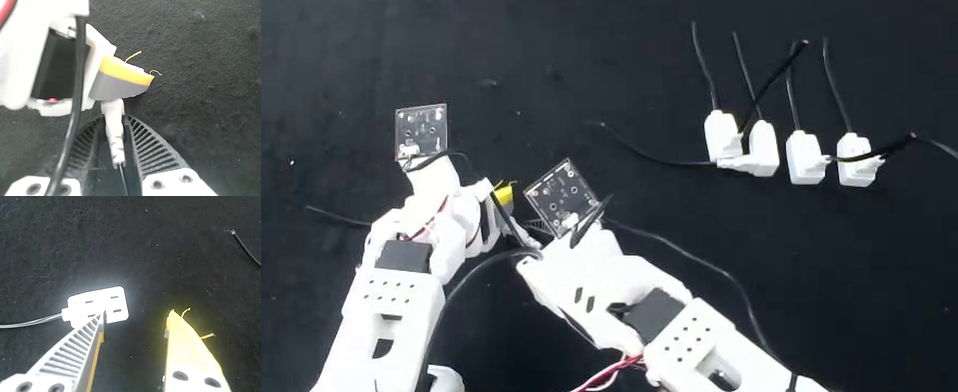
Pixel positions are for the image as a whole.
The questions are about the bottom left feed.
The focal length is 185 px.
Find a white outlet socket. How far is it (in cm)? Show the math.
Pixel: (98, 306)
Edges: (61, 314), (126, 302)
Apparent size = √((126 - 61)² + (314 - 302)²) = 66 px
True size ≈ 6.0 cm
Distance = focal length × true size / apparent size = 185 × 6.0 / 66 = 16.8 cm
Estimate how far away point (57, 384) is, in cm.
6.7
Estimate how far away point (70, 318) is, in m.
0.164
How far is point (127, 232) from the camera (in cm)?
20.2
